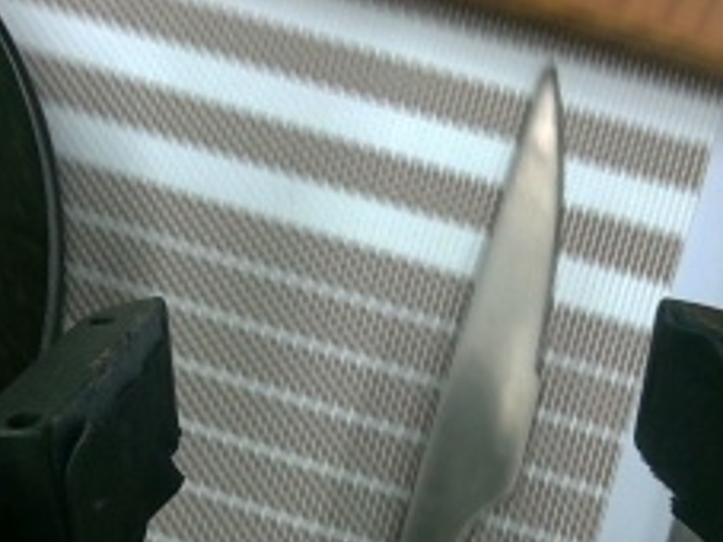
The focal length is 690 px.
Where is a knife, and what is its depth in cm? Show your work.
Position in the image: (482, 419)
Edge pixels: (441, 408), (526, 434)
Apparent span = sqrt((526 - 441)**2 + (434 - 408)**2) = 89 px
True span ~ 2.0 cm
Depth = focal length * true span / apparent span = 690 * 2.0 / 89 = 15.5 cm
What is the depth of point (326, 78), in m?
0.162
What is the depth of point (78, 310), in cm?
16.1
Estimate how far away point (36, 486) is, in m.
0.071
